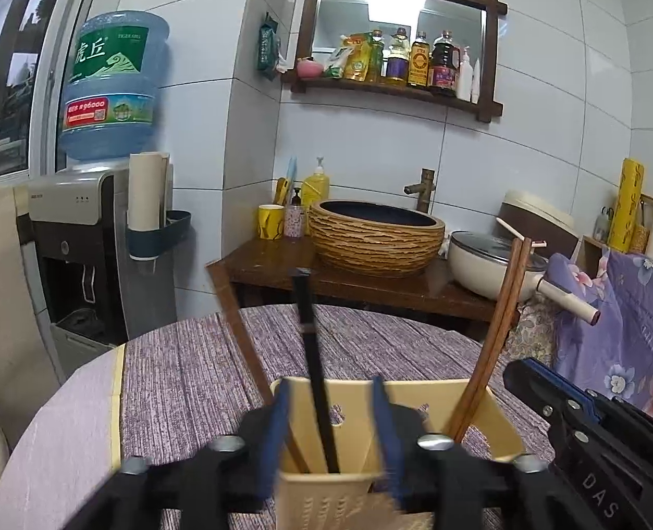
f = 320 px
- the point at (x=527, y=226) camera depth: 33 in
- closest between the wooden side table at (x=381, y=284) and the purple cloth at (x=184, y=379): The purple cloth
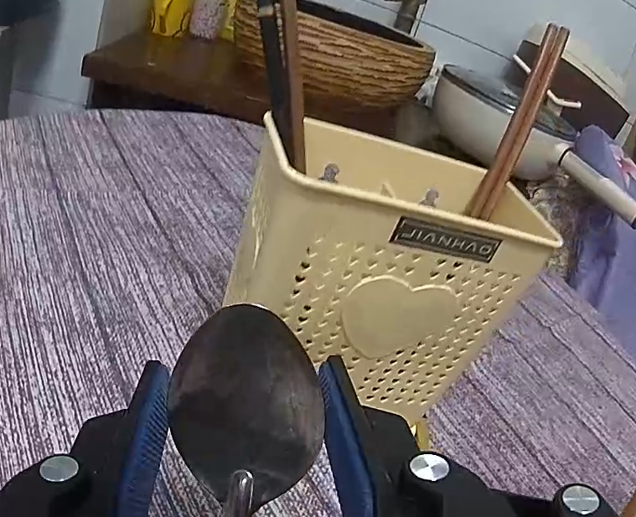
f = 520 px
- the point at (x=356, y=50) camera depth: 30 in
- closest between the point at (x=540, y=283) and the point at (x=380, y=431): The point at (x=380, y=431)
